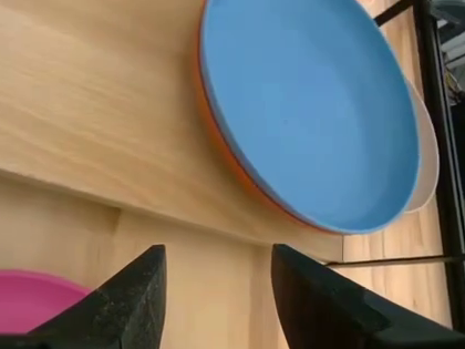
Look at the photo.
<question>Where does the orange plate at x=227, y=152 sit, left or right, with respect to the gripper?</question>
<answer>right</answer>
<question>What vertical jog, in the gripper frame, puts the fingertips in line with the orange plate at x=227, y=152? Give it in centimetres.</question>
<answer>0.7 up</answer>
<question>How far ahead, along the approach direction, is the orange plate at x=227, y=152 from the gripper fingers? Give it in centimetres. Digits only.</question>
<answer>10.7</answer>
